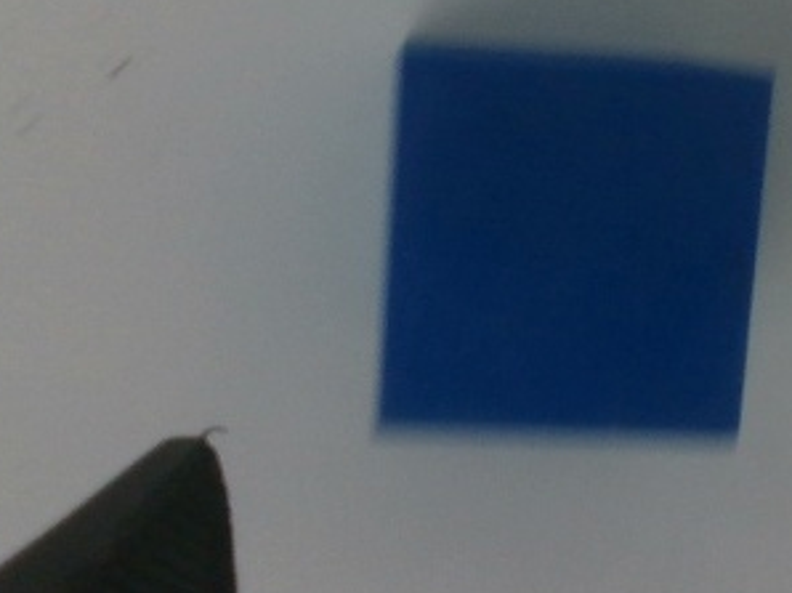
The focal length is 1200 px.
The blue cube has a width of 49mm.
